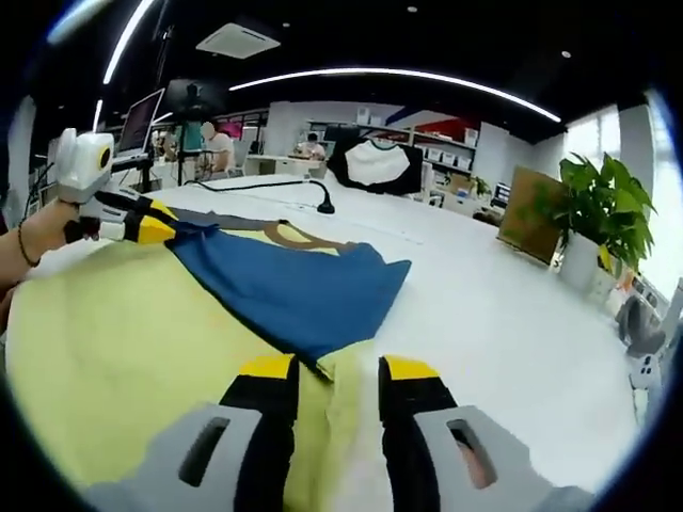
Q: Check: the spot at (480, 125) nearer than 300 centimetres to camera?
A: No.
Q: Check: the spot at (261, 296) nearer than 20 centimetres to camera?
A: Yes.
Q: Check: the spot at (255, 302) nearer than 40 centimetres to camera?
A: Yes.
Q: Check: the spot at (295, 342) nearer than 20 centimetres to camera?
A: Yes.
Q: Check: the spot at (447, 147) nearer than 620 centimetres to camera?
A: Yes.
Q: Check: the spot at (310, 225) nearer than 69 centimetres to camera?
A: Yes.
